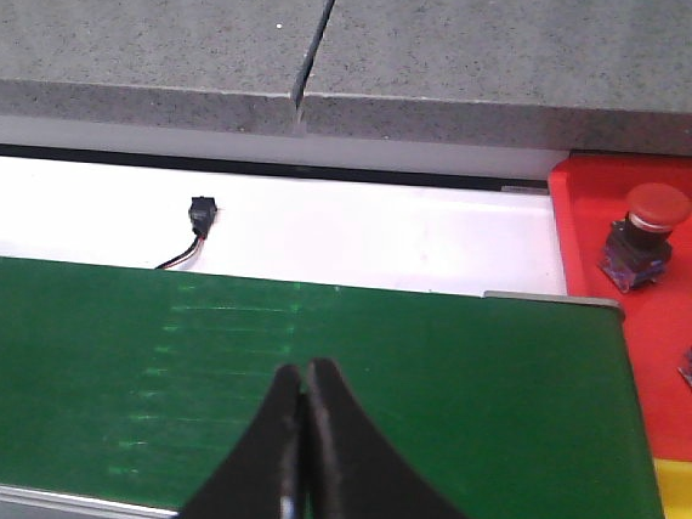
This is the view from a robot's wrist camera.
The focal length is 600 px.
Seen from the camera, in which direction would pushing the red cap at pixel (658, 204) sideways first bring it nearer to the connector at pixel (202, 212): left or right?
left
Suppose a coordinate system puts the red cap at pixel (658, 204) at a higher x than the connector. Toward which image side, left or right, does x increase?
right
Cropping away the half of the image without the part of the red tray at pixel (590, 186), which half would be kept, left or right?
right
